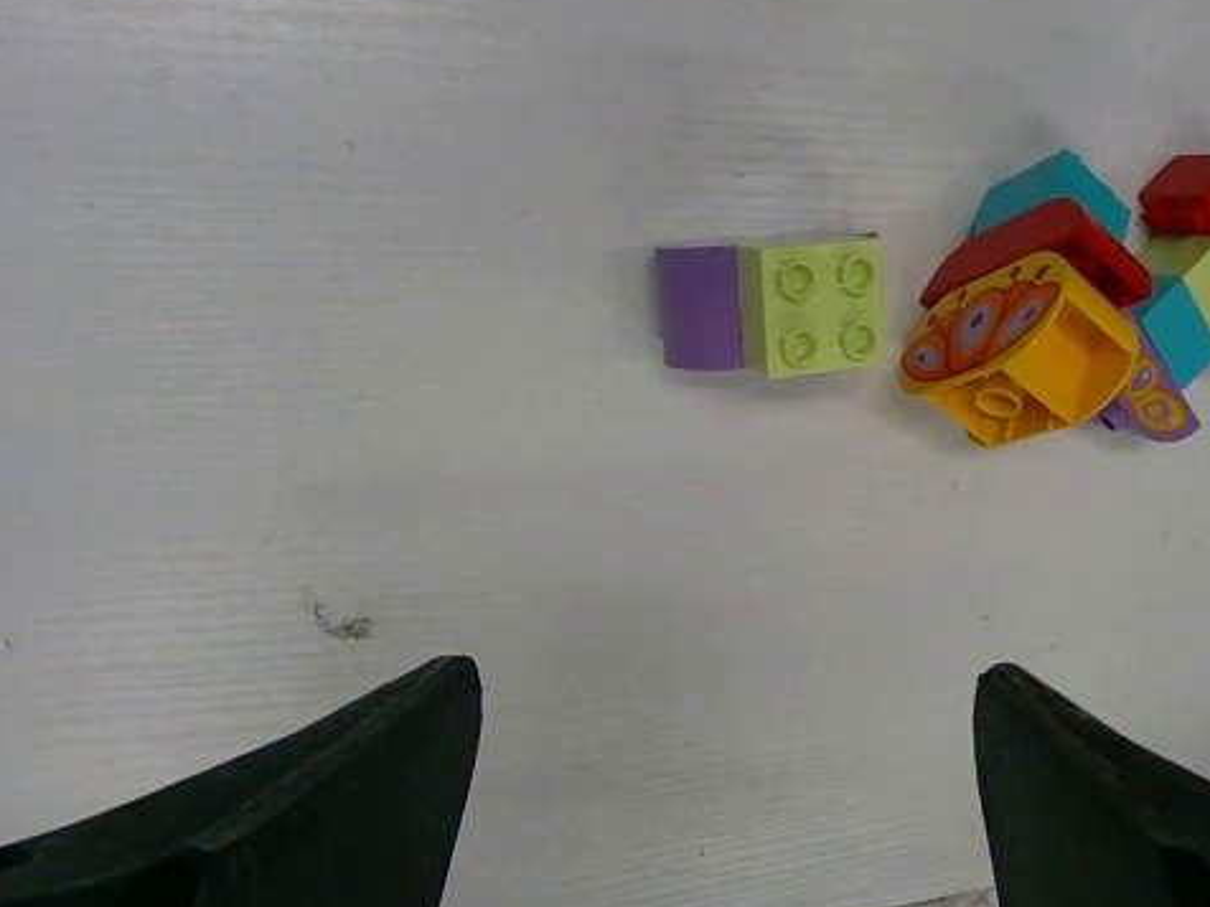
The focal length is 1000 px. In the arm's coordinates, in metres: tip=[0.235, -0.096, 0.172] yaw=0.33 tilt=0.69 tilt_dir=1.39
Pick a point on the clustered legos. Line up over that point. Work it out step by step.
Clustered legos: at (1074, 323)
Where the gripper would land: (535, 477)
Offset right in the picture ≈ 0.131 m
Offset up in the picture ≈ 0.046 m
Picture right, in the arm's axes = (cos(yaw), sin(yaw)) = (cos(0.33), sin(0.33)) = (0.946, 0.324)
Picture up, in the arm's axes = (-sin(yaw), cos(yaw)) = (-0.324, 0.946)
Move = offset right * picture right + offset up * picture up = 0.131 * (0.946, 0.324) + 0.046 * (-0.324, 0.946) = (0.109, 0.086) m
Goal = tip + move = (0.235, -0.096) + (0.109, 0.086) = (0.344, -0.010) m
Distance to move = sqrt(0.109^2 + 0.086^2) = 0.139 m
Lined up before the move (within 0.02 m)? 0.139 >= 0.02, so no
